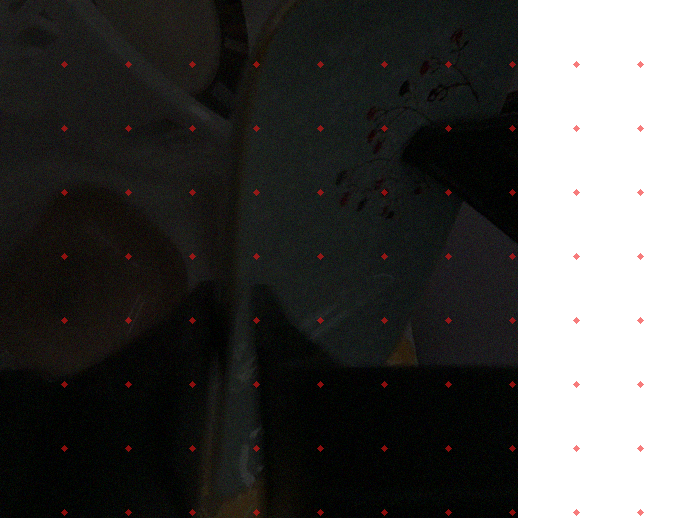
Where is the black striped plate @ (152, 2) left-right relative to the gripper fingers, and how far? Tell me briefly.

Approximately 8.4cm to the left.

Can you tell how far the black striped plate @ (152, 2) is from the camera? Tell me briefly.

Approximately 41.2cm.

